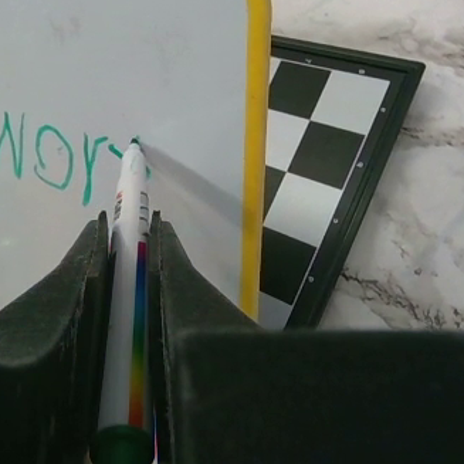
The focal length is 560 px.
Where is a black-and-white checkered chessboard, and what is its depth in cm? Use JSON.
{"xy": [339, 101], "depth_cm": 33.6}
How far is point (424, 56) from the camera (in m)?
0.342
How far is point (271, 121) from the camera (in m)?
0.352
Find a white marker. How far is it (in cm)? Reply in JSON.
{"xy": [121, 451], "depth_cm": 8.1}
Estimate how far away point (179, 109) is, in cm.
18.7
